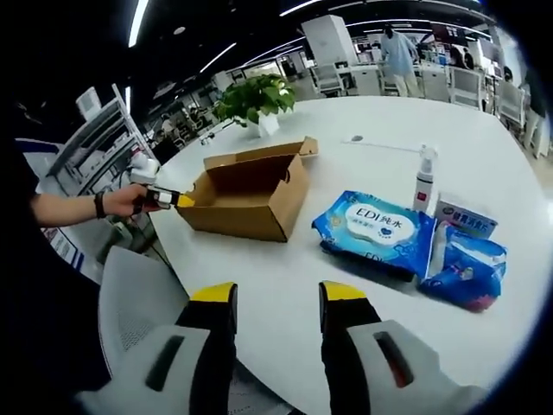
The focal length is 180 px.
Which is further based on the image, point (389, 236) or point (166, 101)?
point (166, 101)

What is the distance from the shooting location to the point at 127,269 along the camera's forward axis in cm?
25.8

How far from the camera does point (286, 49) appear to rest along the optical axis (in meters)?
4.36

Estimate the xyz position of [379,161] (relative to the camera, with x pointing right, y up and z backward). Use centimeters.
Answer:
(24.9, 10.5, -38.5)

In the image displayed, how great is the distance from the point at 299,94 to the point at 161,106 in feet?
13.76

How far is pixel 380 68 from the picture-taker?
1.93m

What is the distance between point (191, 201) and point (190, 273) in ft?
0.59

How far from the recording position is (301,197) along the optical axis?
1.231 ft

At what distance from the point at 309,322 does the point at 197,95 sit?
622.8 cm

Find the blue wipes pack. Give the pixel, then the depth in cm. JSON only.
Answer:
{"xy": [377, 232], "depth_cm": 21.7}

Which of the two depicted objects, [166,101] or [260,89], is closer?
[260,89]

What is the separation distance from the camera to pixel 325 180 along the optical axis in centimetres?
41.2

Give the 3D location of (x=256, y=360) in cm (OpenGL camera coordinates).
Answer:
(-2.9, -21.5, -18.1)

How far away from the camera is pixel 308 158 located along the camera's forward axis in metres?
0.51

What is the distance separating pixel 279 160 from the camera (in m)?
0.42

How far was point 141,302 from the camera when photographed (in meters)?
0.22

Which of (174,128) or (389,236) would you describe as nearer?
(389,236)

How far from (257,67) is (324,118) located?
5.85 metres
